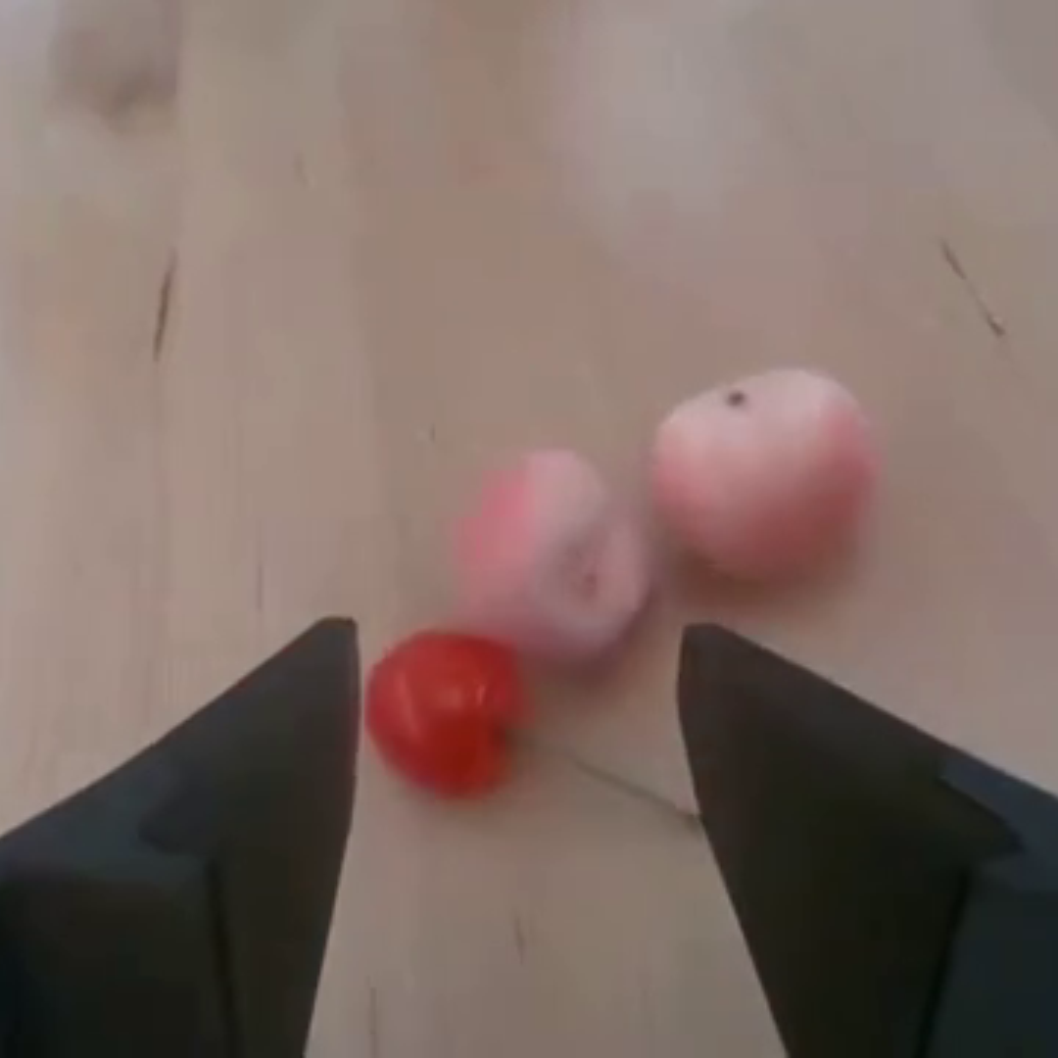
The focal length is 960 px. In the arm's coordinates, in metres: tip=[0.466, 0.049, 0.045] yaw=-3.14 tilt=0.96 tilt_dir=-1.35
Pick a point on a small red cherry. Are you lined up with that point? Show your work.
Small red cherry: at (445, 703)
Spot straight below the gripper: (594, 802)
Gap right in the image ≈ -0.019 m
Gap up in the image ≈ 0.011 m
Image right, in the arm's axes = (cos(yaw), sin(yaw)) = (cos(-3.14), sin(-3.14)) = (-1.000, -0.002)
Image up, in the arm's axes = (-sin(yaw), cos(yaw)) = (0.002, -1.000)
Move = gap right · image right + gap up · image up = -0.019 · (-1.000, -0.002) + 0.011 · (0.002, -1.000) = (0.019, -0.011) m
Target = tip + move = (0.466, 0.049) + (0.019, -0.011) = (0.485, 0.038) m
Length of the move = √(0.019² + (-0.011)²) = 0.022 m
Lined up (within 0.02 m)? 0.022 ≥ 0.02, so no
